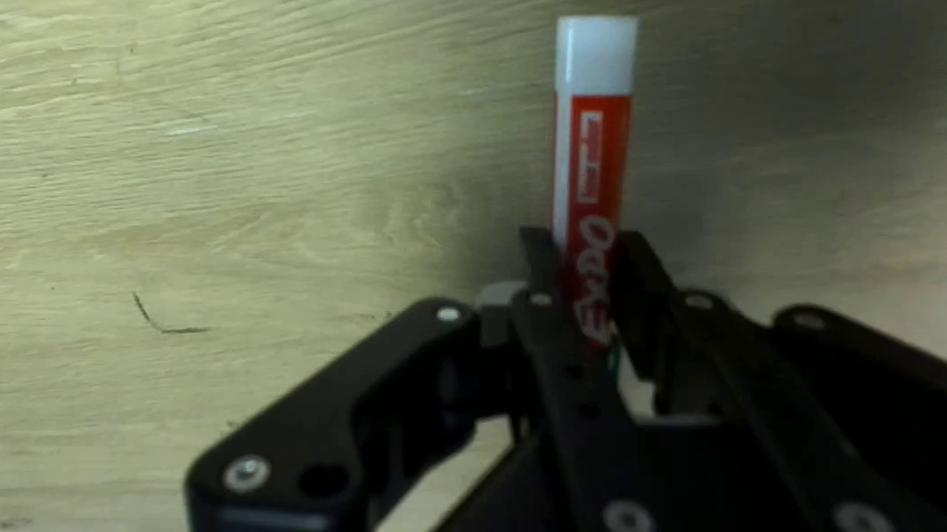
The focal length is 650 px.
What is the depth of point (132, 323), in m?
0.330
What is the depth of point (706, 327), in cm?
11.8
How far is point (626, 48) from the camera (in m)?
0.145
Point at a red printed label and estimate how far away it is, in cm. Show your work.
Pixel: (598, 156)
Endpoints: (567, 218), (620, 221)
Size in the image = √((620 − 567)² + (221 − 218)²) = 53 px
Actual size ≈ 1.3 cm
Depth = focal length × actual size / size in the image = 650 × 1.3 / 53 = 15.9 cm
